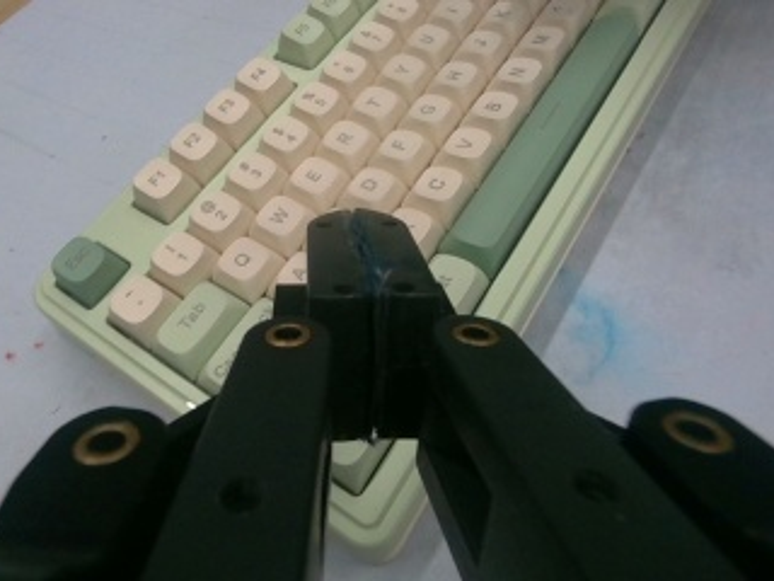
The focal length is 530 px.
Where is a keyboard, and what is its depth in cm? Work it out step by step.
Location: (436, 112)
Endpoints: (58, 253), (645, 110)
Span in pixels = √((645 - 58)² + (253 - 110)²) = 604 px
True span ≈ 20.3 cm
Distance from the camera = focal length · true span / span in pixels = 530 · 20.3 / 604 = 17.8 cm
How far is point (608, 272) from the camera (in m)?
0.167
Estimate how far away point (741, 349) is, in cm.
14.7
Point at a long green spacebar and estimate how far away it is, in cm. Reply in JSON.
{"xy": [484, 231], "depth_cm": 15.2}
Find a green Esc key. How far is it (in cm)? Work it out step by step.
Location: (88, 267)
Endpoints: (67, 291), (103, 248)
Span in pixels = √((103 - 67)² + (291 - 248)²) = 56 px
True span ≈ 1.7 cm
Distance from the camera = focal length · true span / span in pixels = 530 · 1.7 / 56 = 16.1 cm
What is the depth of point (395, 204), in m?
0.167
